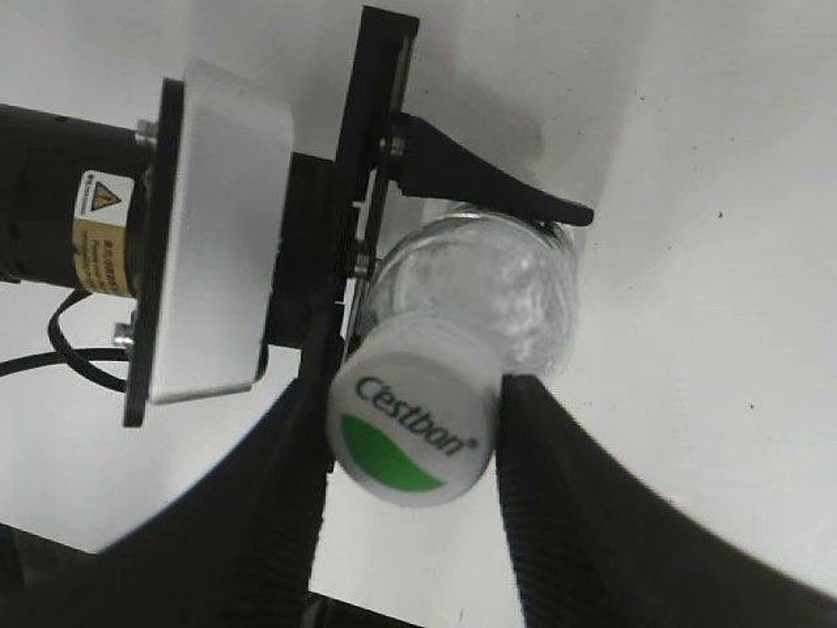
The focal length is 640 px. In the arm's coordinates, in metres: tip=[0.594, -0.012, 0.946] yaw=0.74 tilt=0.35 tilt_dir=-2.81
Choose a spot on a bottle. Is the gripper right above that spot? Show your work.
Bottle: pixel (468, 304)
Spot straight below the gripper: (415, 424)
Offset right in the picture: about -0.001 m
Offset up in the picture: about 0.008 m
Picture right, in the arm's axes = (cos(yaw), sin(yaw)) = (cos(0.74), sin(0.74)) = (0.738, 0.674)
Picture up, in the arm's axes = (-sin(yaw), cos(yaw)) = (-0.674, 0.738)
Move = offset right * picture right + offset up * picture up = -0.001 * (0.738, 0.674) + 0.008 * (-0.674, 0.738) = (-0.006, 0.005) m
Goal = tip + move = (0.594, -0.012) + (-0.006, 0.005) = (0.588, -0.007) m
Length of the move = sqrt((-0.006)^2 + 0.005^2) = 0.008 m
Lined up (within 0.02 m)? 0.008 < 0.02, so yes
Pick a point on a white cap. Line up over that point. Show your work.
White cap: pixel (413, 399)
Spot straight below the gripper: (415, 424)
Offset right in the picture: about 0.003 m
Offset up in the picture: about 0.011 m
Picture right, in the arm's axes = (cos(yaw), sin(yaw)) = (cos(0.74), sin(0.74)) = (0.738, 0.674)
Picture up, in the arm's axes = (-sin(yaw), cos(yaw)) = (-0.674, 0.738)
Move = offset right * picture right + offset up * picture up = 0.003 * (0.738, 0.674) + 0.011 * (-0.674, 0.738) = (-0.005, 0.010) m
Goal = tip + move = (0.594, -0.012) + (-0.005, 0.010) = (0.589, -0.002) m
Length of the move = sqrt((-0.005)^2 + 0.010^2) = 0.011 m
Lined up before the move (within 0.02 m)? 0.011 < 0.02, so yes
